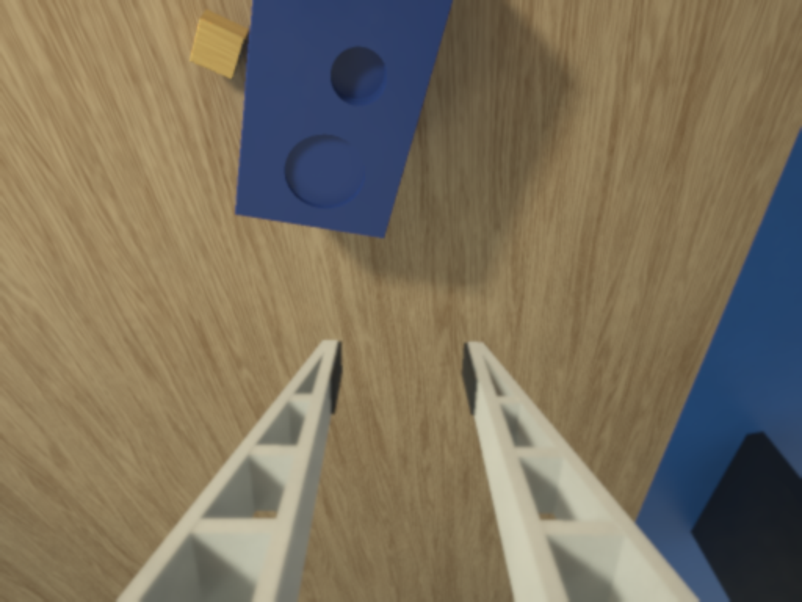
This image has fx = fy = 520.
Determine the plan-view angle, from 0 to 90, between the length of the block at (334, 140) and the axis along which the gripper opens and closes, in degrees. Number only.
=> 76
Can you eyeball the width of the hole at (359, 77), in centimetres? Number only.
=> 2.3
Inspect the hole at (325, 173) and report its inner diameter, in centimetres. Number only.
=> 3.7
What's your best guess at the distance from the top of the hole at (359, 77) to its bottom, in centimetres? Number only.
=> 0.9
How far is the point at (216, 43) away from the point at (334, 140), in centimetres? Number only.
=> 7.7
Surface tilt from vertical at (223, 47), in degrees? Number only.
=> 90
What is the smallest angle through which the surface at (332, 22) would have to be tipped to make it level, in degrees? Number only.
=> 0
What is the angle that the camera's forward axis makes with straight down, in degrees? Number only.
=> 40
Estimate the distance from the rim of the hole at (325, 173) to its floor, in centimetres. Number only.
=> 0.4
